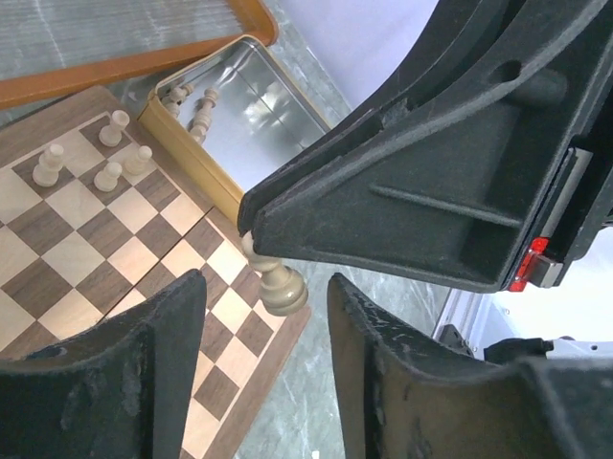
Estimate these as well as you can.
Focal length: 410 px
- point column 192, row 143 camera distance: 0.352 m
- greater camera distance (point column 356, row 64, point column 242, row 343): Point column 356, row 64
- foreground pick, point column 143, row 271 vs point column 431, row 161: Point column 431, row 161
- farther from viewpoint point column 109, row 368 vs point column 363, row 272: Point column 363, row 272
- estimated 3D distance, point column 143, row 271 to point column 192, row 143: 0.117 m
